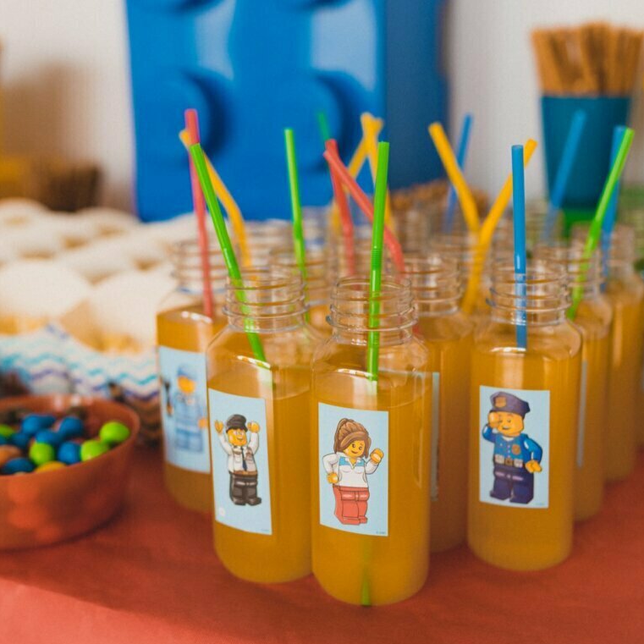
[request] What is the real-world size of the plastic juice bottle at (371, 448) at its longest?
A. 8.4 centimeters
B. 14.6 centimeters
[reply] B.
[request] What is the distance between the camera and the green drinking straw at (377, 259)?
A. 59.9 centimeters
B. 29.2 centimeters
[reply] A.
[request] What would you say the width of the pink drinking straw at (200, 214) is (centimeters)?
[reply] 0.5 centimeters
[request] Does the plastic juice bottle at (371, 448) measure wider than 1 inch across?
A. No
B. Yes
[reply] B.
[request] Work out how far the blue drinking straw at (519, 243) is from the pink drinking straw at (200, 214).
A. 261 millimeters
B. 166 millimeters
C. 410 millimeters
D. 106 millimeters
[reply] B.
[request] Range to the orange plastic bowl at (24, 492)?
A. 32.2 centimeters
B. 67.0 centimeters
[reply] B.
